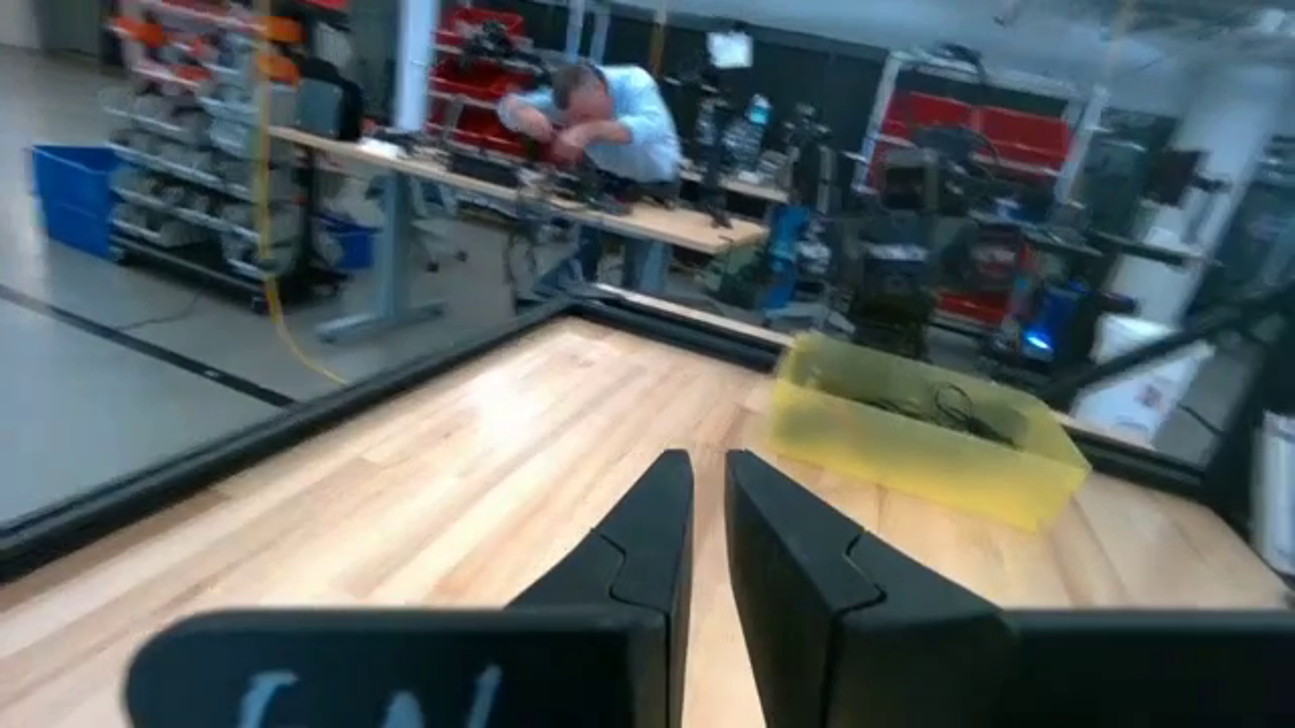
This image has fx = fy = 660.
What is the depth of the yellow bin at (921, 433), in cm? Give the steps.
Actual size ≈ 25.2 cm
Opposite edges: (771, 387), (1086, 478)
Size in the image = √((1086 − 771)² + (478 − 387)²) = 328 px
Depth = focal length × actual size / size in the image = 660 × 25.2 / 328 = 50.7 cm
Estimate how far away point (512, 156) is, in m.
2.575
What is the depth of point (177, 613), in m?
0.303
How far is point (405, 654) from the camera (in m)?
0.035
